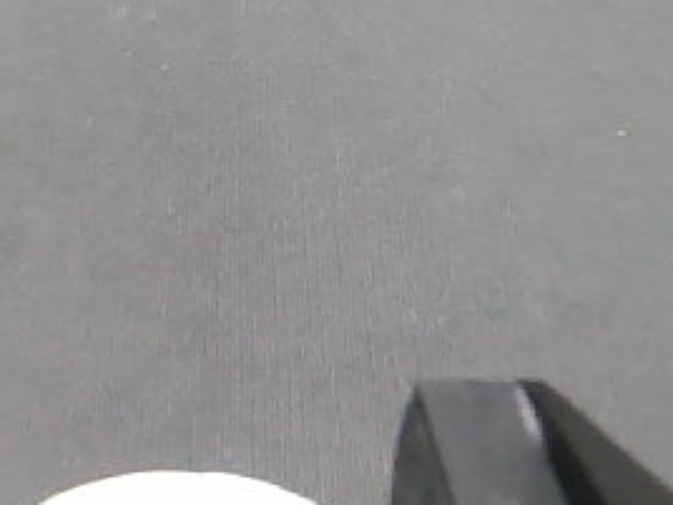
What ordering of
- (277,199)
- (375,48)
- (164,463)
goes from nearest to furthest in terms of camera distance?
(164,463)
(277,199)
(375,48)

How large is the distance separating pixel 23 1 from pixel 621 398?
0.364 meters

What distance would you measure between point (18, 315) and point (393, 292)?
0.157 meters

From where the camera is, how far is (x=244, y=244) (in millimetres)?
547

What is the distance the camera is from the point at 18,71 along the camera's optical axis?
0.612m

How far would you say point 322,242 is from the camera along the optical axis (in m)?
0.554

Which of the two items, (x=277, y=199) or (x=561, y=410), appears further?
(x=277, y=199)

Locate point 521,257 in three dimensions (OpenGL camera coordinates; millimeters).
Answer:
(80, -2, -563)

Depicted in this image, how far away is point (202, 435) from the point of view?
47.0cm

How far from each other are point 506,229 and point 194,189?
14.1cm

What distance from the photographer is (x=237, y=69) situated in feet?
2.088

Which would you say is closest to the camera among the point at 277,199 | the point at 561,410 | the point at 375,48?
the point at 561,410

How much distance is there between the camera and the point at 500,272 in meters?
0.556

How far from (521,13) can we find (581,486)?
62.4cm

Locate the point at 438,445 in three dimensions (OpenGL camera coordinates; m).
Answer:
(0.008, -0.016, -0.105)

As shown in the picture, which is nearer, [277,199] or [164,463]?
[164,463]

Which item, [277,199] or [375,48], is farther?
[375,48]

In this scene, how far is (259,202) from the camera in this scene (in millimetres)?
568

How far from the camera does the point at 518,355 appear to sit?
1.721 ft

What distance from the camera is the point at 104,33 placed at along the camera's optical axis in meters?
0.642

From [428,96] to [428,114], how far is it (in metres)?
0.014

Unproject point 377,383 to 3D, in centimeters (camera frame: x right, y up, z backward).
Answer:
(1.5, -5.1, -50.0)

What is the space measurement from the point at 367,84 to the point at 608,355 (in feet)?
0.626
